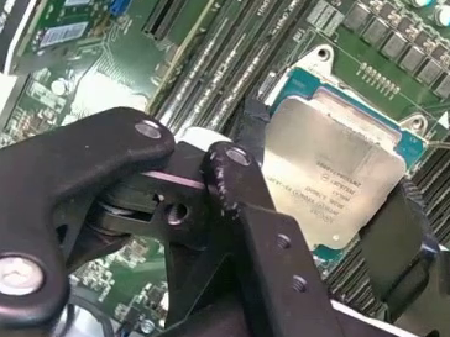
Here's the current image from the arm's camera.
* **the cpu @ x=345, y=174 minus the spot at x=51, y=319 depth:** 81 mm
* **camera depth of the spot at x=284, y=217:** 94 mm
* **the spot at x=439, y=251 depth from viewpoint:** 123 mm
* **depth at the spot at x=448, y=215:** 242 mm
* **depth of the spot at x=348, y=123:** 139 mm
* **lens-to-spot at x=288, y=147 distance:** 143 mm
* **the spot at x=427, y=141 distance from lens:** 230 mm
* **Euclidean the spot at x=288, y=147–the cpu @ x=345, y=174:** 19 mm
